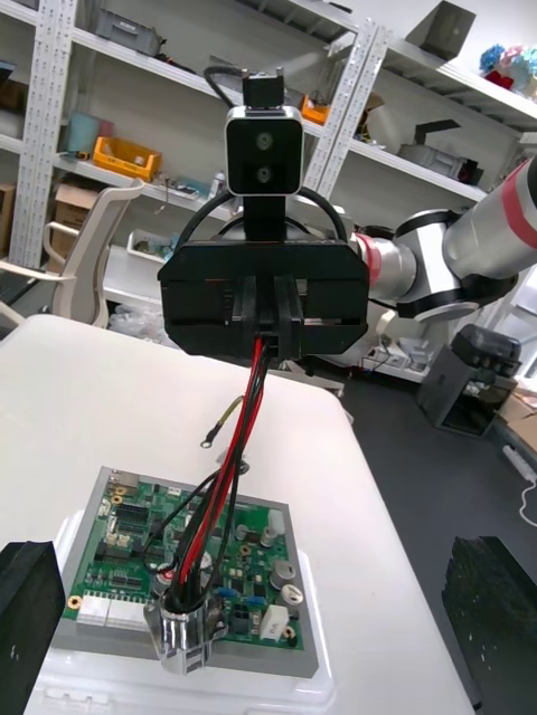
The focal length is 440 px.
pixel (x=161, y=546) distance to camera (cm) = 37
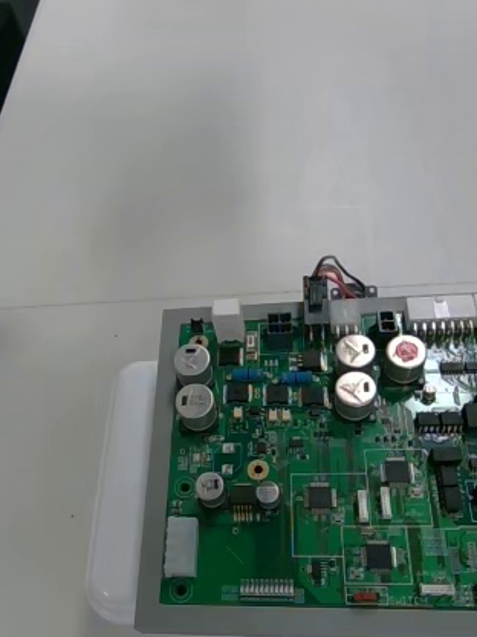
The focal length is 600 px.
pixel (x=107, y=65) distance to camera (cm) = 74
